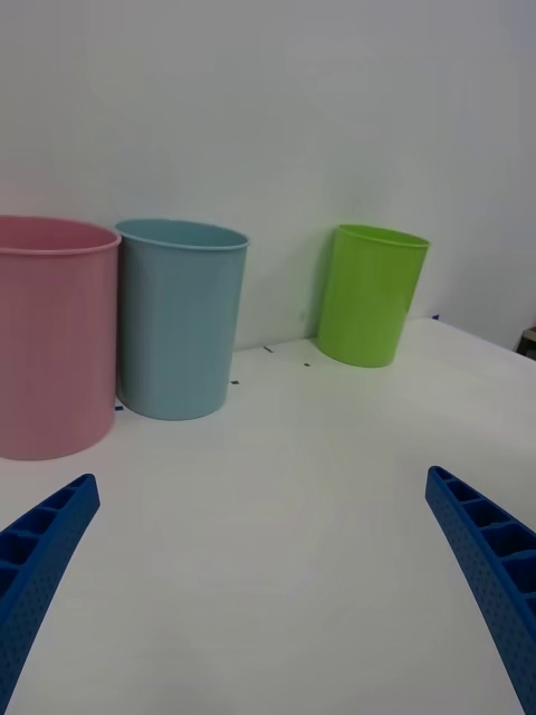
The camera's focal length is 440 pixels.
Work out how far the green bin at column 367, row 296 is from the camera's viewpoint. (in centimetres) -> Around 73.6 centimeters.
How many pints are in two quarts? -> Four pints
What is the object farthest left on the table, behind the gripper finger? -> A pink plastic bin
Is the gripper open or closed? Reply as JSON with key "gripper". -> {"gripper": "open"}
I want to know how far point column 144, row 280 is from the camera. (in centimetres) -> It's 48.0 centimeters away.
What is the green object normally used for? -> It is normally used for holding trash or other small items.
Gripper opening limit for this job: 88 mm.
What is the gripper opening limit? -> The gripper opening limit is 88 mm.
